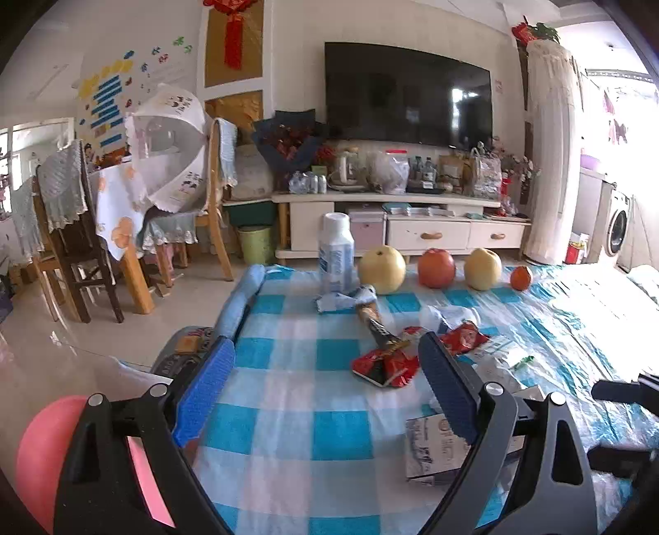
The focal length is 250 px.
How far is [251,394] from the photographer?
0.24 metres

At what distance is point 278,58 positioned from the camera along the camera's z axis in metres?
1.20

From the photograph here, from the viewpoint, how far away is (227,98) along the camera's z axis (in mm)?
1297

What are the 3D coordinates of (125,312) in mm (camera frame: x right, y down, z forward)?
(-1143, 247, 1087)

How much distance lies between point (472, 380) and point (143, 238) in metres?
1.48

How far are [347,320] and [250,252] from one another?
126.0cm

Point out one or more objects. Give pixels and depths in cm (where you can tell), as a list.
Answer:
- bottle [336,255]: 38.5 cm
- red wrapper [387,366]: 25.9 cm
- box [433,449]: 14.9 cm
- pink bin [41,453]

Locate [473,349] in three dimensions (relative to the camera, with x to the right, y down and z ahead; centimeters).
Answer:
(18.7, 10.2, 26.8)

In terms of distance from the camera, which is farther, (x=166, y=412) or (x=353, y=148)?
(x=353, y=148)

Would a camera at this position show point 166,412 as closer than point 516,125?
Yes

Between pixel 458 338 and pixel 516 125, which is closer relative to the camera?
pixel 458 338

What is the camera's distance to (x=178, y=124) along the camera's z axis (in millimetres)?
888

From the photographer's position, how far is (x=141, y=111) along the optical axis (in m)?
0.71

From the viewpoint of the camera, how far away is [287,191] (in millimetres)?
1349

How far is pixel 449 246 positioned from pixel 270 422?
152.6cm

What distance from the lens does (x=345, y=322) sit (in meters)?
0.36

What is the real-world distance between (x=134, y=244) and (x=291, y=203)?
880 mm

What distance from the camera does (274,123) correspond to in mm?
1312
